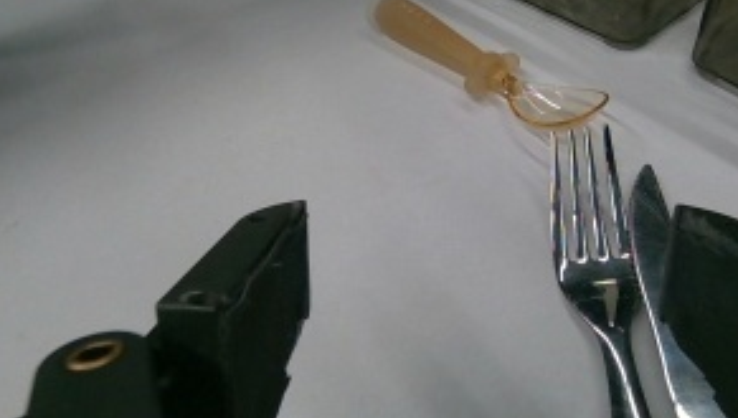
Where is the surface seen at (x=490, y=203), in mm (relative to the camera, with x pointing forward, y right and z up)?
(184, 42, 2)

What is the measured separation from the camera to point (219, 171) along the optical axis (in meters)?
0.227

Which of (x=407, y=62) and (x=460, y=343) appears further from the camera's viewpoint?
(x=407, y=62)

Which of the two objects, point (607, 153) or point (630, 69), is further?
point (630, 69)

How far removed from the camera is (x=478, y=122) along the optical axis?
21.0 cm

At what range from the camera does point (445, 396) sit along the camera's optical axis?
0.147 meters

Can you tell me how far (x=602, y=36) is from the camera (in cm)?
22.3

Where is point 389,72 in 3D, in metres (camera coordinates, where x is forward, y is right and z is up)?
(0.243, 0.010, 0.061)

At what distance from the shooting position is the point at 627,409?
13.1cm

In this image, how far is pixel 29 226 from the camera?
23.1 cm

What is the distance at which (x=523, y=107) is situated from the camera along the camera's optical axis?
208 mm

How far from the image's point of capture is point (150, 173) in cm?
23.6

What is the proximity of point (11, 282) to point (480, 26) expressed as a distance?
0.215 metres

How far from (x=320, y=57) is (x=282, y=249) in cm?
19.4

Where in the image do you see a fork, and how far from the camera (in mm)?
(592, 259), 159 mm

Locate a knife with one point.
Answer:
(660, 310)

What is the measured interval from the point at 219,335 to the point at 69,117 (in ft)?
0.816

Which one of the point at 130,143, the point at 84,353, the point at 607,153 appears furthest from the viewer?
the point at 130,143

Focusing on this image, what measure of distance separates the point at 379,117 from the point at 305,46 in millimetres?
71

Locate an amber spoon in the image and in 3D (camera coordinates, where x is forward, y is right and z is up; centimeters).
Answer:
(490,69), at (21.2, 4.8, 5.5)
